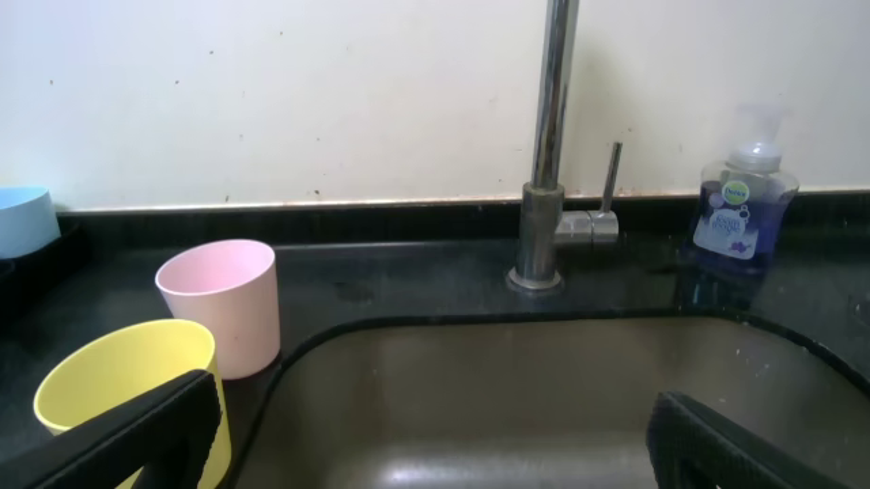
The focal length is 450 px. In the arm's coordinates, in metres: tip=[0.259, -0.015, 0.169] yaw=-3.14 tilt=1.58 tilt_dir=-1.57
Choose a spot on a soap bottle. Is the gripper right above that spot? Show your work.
Soap bottle: at (742, 205)
Where the gripper would land: below the image
Error right in the image ≈ 0.274 m
Error up in the image ≈ 0.314 m
Image right, in the arm's axes = (cos(yaw), sin(yaw)) = (cos(-3.14), sin(-3.14)) = (-1.000, -0.002)
Image up, in the arm's axes = (-sin(yaw), cos(yaw)) = (0.002, -1.000)
Move = error right * image right + error up * image up = 0.274 * (-1.000, -0.002) + 0.314 * (0.002, -1.000) = (-0.273, -0.315) m
New position = tip + move = (0.259, -0.015) + (-0.273, -0.315) = (-0.014, -0.330) m
Length of the move = sqrt((-0.273)^2 + (-0.315)^2) = 0.417 m
Lined up (within 0.02 m)? 0.417 >= 0.02, so no
